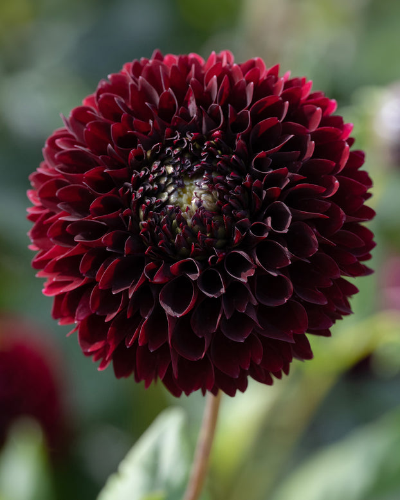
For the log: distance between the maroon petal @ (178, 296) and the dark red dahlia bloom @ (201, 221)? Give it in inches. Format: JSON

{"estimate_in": 0.7}

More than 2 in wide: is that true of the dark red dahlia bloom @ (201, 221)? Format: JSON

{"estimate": true}

